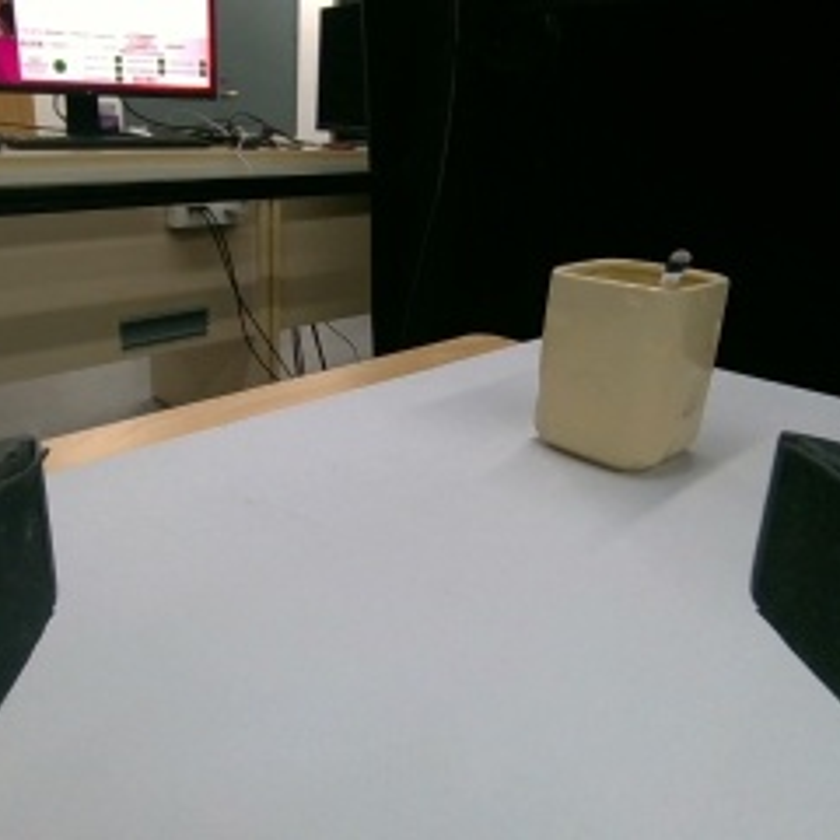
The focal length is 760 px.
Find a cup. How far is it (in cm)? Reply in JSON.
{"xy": [631, 341], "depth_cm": 41.1}
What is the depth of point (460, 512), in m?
0.40
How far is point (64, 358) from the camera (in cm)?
151.4
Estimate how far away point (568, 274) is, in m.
0.43
